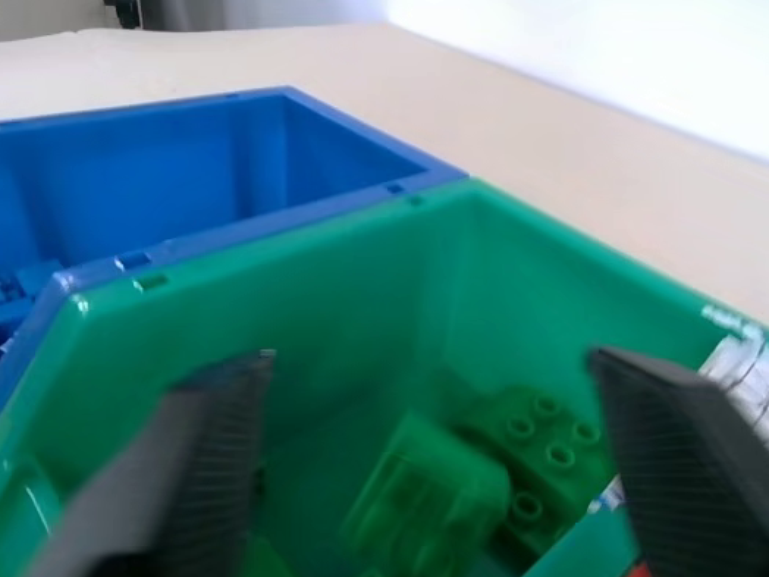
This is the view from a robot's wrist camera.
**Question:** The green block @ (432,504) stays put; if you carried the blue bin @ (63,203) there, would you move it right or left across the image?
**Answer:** right

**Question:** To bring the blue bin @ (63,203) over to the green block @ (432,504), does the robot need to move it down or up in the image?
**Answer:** down

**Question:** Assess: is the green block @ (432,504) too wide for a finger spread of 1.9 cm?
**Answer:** yes

